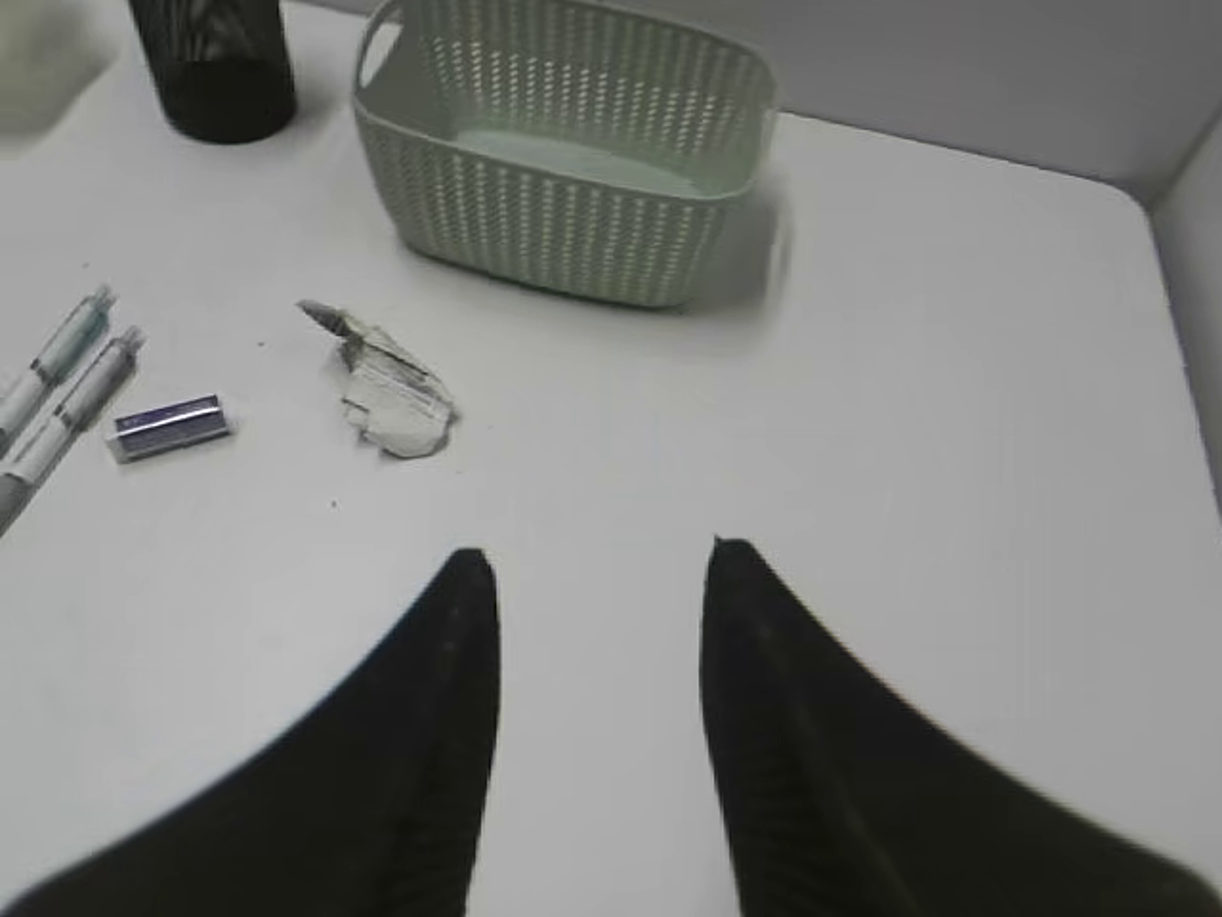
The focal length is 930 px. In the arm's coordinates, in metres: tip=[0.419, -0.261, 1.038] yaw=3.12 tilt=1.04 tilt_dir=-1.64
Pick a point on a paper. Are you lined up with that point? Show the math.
Paper: pixel (386, 388)
Spot straight below the gripper: (534, 915)
Error right in the image ≈ -0.075 m
Error up in the image ≈ 0.214 m
Image right, in the arm's axes = (cos(yaw), sin(yaw)) = (cos(3.12), sin(3.12)) = (-1.000, 0.022)
Image up, in the arm's axes = (-sin(yaw), cos(yaw)) = (-0.022, -1.000)
Move = error right × image right + error up × image up = -0.075 × (-1.000, 0.022) + 0.214 × (-0.022, -1.000) = (0.070, -0.216) m
New position = tip + move = (0.419, -0.261) + (0.070, -0.216) = (0.489, -0.477) m
Length of the move = √(0.070² + (-0.216)²) = 0.227 m
Lined up (within 0.02 m)? 0.227 ≥ 0.02, so no
